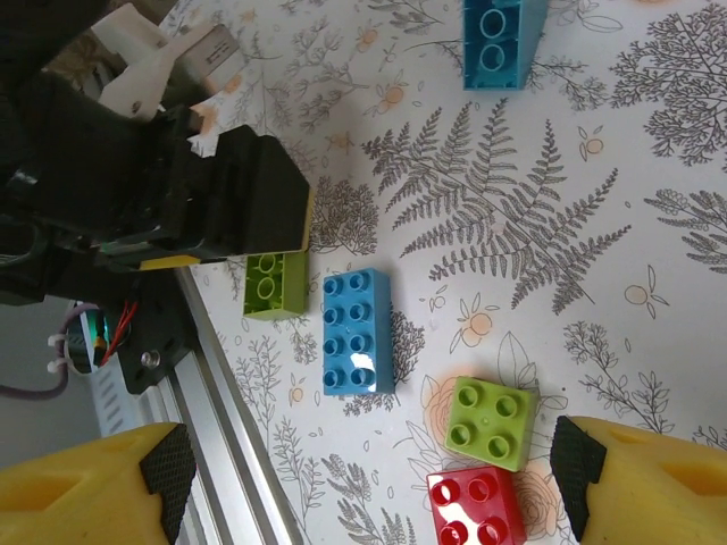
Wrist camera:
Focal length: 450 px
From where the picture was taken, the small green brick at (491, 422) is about 18.2 centimeters away.
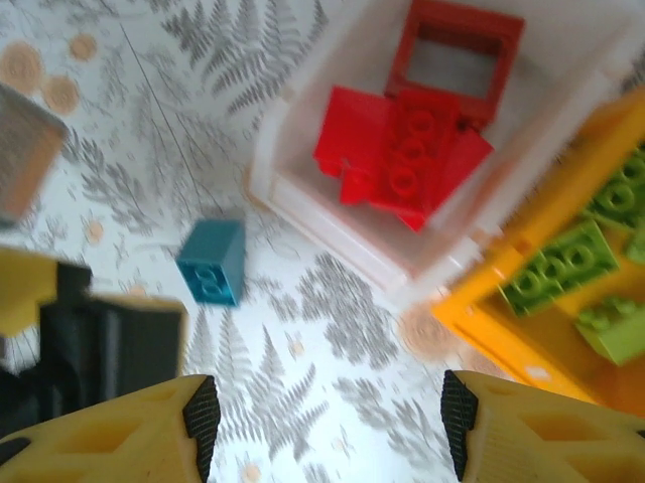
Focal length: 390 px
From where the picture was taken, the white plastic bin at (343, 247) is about 22.9 centimeters away.
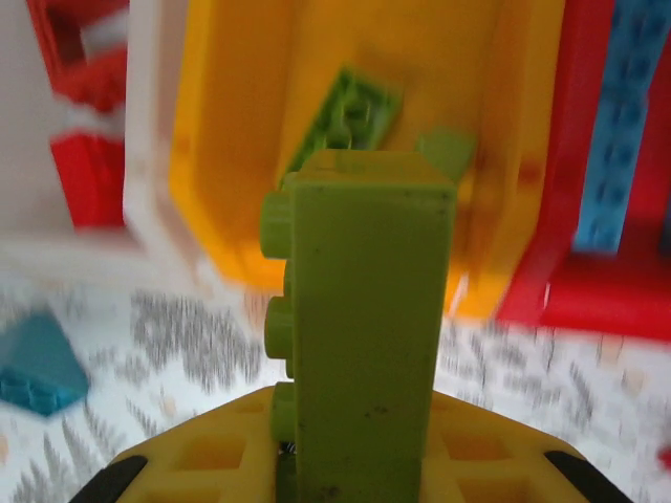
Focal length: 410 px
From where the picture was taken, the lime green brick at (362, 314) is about 5.2 centimeters away.
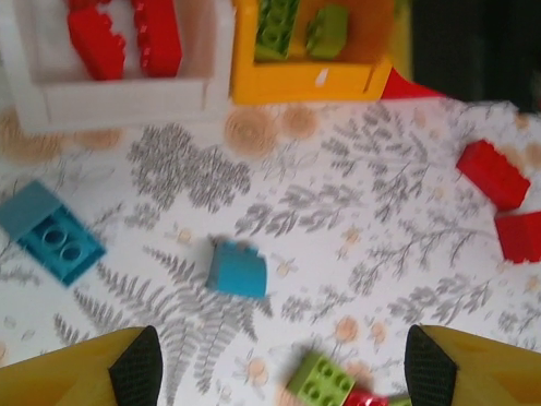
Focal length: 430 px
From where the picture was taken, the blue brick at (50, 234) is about 23.7 centimeters away.
